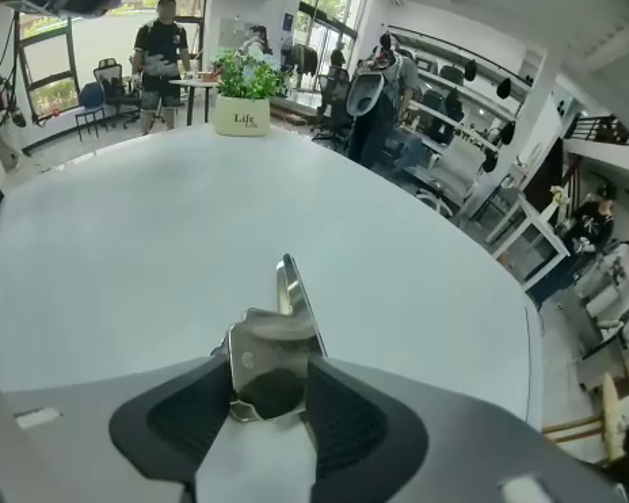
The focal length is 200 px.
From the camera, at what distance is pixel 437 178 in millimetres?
2162

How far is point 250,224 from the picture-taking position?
216 mm

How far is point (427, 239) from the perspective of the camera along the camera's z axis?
1.004ft

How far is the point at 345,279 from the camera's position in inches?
8.00

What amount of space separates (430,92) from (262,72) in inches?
117.48

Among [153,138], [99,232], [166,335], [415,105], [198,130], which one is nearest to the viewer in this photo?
[166,335]

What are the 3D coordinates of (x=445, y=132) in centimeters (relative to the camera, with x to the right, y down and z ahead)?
(236.9, -205.3, 318.4)

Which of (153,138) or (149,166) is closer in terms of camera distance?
(149,166)

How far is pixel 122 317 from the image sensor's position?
0.109m

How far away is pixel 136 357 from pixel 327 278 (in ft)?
0.564

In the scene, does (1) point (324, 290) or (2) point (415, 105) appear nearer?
(1) point (324, 290)

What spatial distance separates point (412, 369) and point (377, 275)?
97 mm

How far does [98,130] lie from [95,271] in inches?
170.26

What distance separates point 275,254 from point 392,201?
0.250m

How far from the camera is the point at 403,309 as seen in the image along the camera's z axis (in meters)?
0.200

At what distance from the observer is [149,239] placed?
0.162 meters

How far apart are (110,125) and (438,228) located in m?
4.583

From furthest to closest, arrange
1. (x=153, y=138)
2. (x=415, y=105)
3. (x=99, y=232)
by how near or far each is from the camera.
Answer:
(x=415, y=105), (x=153, y=138), (x=99, y=232)

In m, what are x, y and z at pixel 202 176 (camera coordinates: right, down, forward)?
(-0.154, -0.108, 0.254)

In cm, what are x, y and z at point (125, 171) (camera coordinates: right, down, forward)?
(-27.9, -12.8, 21.9)

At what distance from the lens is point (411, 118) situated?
9.401 feet

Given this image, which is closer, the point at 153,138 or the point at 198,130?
the point at 153,138

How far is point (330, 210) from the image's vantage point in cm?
27.6
